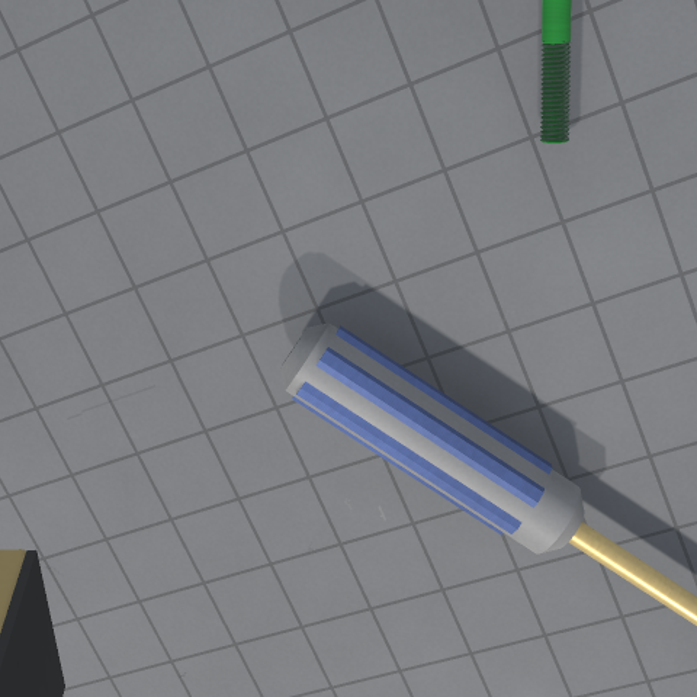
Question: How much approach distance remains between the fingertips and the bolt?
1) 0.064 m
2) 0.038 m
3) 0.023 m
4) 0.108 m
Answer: 4

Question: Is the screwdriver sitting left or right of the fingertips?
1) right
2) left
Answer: 1

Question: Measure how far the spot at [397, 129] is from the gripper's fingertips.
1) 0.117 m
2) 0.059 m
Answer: 1

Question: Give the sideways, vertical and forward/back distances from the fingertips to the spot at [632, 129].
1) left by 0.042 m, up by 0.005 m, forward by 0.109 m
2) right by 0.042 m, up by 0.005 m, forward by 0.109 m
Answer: 2

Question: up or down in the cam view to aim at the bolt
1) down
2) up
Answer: 2

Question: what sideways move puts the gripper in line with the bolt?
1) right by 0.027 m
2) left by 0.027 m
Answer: 1

